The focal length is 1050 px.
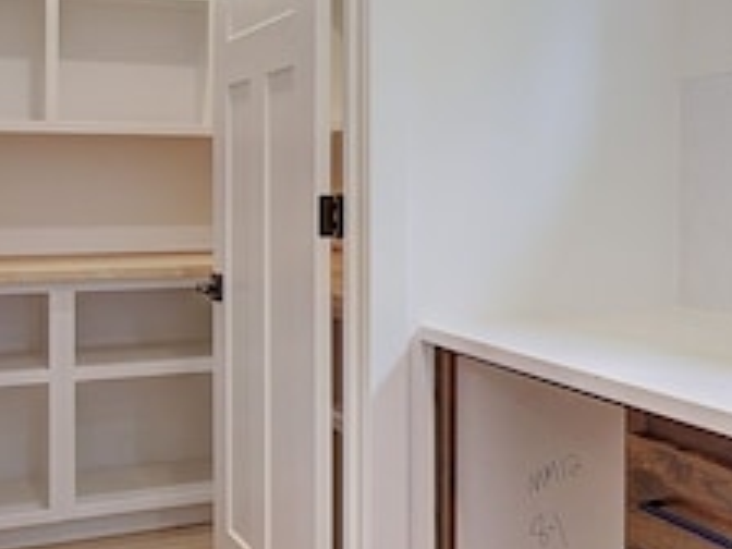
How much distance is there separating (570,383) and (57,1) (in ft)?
8.35

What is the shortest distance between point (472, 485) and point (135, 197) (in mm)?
2205

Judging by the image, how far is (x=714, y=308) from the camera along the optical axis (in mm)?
2121

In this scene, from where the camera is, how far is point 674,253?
2.23 m

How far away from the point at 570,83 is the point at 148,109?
209cm

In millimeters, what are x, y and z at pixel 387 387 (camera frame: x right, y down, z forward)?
(48, 208, 2006)

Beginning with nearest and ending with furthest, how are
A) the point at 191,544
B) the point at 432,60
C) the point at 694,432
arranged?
the point at 694,432
the point at 432,60
the point at 191,544

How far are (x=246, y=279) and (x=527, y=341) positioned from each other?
86 centimetres

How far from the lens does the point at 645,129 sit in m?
2.19

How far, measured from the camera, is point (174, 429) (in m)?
3.93

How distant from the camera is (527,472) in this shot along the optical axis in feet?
6.83

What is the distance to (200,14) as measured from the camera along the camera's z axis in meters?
3.82

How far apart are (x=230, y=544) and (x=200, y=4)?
196 cm

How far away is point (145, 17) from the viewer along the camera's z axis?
12.5 feet

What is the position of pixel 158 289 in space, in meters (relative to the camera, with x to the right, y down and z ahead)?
(-0.71, 0.04, 3.83)

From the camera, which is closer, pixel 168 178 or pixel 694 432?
pixel 694 432

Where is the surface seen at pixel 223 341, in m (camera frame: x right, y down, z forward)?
(-0.34, 0.16, 2.66)

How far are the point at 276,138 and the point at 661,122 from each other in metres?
0.83

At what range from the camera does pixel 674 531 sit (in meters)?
1.35

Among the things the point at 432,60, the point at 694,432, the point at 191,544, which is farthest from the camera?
the point at 191,544

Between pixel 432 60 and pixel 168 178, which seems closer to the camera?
pixel 432 60

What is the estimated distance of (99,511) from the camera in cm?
349

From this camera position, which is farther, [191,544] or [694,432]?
[191,544]
